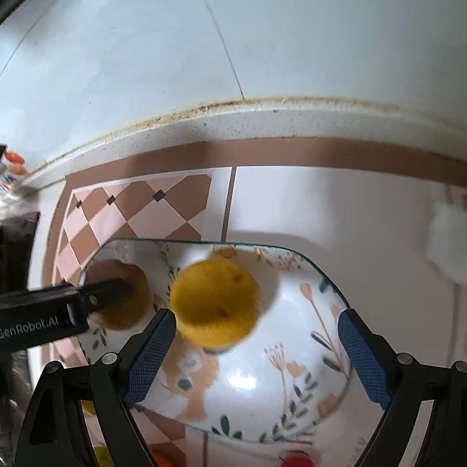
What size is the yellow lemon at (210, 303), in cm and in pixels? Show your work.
Real size ~ 5.6 cm
Edges: (170, 304), (258, 303)
Size in the image = sqrt((258 - 170)**2 + (304 - 303)**2) = 88 px
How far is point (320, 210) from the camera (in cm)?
18.6
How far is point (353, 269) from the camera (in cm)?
17.0
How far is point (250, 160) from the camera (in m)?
0.210
